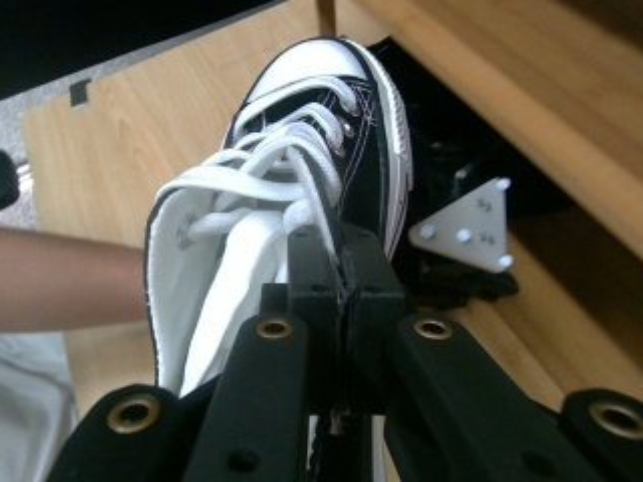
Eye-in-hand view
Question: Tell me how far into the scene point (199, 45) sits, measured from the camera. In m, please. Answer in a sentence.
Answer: Measured from the camera, point (199, 45) is 0.576 m away.

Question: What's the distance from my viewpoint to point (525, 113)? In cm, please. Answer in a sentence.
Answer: In camera coordinates, point (525, 113) has a depth of 21.9 cm.

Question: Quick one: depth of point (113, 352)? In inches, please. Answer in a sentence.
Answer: Seen from the camera, point (113, 352) lies at a depth of 14.3 in.

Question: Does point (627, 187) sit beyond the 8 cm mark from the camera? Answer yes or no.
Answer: Yes

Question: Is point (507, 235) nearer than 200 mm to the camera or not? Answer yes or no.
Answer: No

